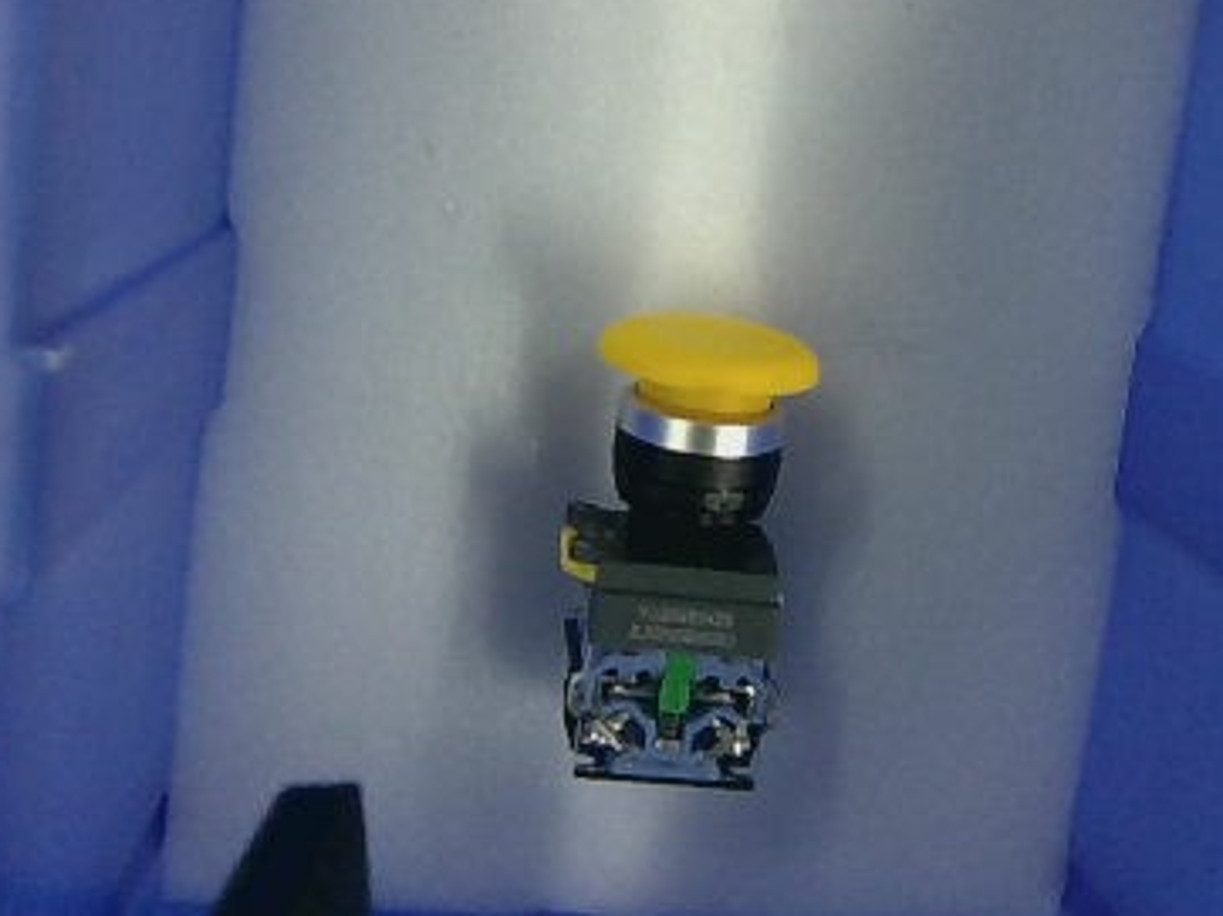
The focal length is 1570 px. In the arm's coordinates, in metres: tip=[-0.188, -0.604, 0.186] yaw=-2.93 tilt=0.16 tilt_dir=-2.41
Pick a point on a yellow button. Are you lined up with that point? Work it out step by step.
Yellow button: at (697, 532)
Spot straight below the gripper: (701, 565)
Gap right in the picture ≈ 0.000 m
Gap up in the picture ≈ 0.005 m
Picture right, in the arm's axes = (cos(yaw), sin(yaw)) = (cos(-2.93), sin(-2.93)) = (-0.978, -0.210)
Picture up, in the arm's axes = (-sin(yaw), cos(yaw)) = (0.210, -0.978)
Move = gap right × picture right + gap up × picture up = 0.000 × (-0.978, -0.210) + 0.005 × (0.210, -0.978) = (0.001, -0.005) m
Target = tip + move = (-0.188, -0.604) + (0.001, -0.005) = (-0.187, -0.609) m
Distance to move = √(0.001² + (-0.005)²) = 0.005 m
Lined up (within 0.02 m)? 0.005 < 0.02, so yes
